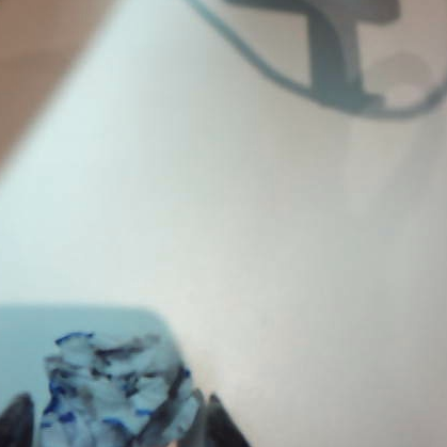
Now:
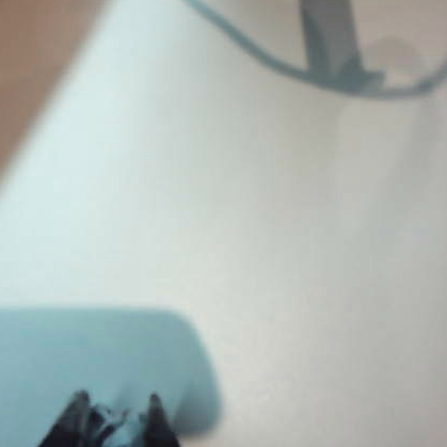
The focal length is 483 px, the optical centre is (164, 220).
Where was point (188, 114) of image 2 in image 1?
[190, 120]
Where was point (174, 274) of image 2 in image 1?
[169, 277]
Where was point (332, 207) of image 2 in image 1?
[325, 219]
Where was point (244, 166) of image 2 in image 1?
[242, 175]
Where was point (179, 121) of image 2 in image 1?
[181, 126]
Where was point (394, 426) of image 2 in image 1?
[375, 435]
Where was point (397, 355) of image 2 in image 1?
[381, 367]
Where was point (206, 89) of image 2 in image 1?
[209, 97]
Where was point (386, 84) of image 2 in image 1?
[386, 105]
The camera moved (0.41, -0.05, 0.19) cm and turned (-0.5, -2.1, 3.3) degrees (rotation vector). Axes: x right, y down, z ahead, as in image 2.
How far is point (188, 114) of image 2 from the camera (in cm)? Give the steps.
In image 1: (190, 120)
Lens distortion: small
With the camera's turn undone = (190, 120) rotated by (0.5, 2.1, -3.3) degrees = (202, 114)
Shift in x = 202 - 188 = 14 px
Pixels from centre = 202 - 164 = 38 px
Depth = (focal length · move right - pixels from centre · move ahead) / shift = (483 · 0.41 - 38 · 0.19) / 14 = (198.03 - 7.22) / 14 = 190.81 / 14 = 13.6 cm
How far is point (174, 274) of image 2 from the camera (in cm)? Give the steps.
In image 1: (169, 277)
Lens distortion: small
With the camera's turn undone = (169, 277) rotated by (0.5, 2.1, -3.3) degrees = (190, 272)
Shift in x = 190 - 174 = 16 px
Pixels from centre = 190 - 164 = 26 px
Depth = (focal length · move right - pixels from centre · move ahead) / shift = (483 · 0.41 - 26 · 0.19) / 16 = (198.03 - 4.94) / 16 = 193.09 / 16 = 12.1 cm
